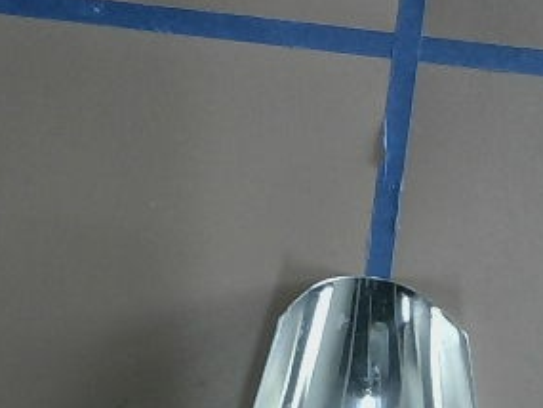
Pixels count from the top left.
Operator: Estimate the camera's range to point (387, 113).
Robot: 33.6 cm
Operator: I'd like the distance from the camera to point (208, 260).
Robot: 34.3 cm
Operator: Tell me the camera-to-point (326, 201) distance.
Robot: 34.0 cm
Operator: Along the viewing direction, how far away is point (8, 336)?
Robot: 34.7 cm
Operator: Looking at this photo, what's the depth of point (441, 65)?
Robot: 33.4 cm
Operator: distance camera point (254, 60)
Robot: 33.5 cm
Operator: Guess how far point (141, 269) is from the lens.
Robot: 34.4 cm
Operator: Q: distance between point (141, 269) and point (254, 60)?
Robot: 9.2 cm
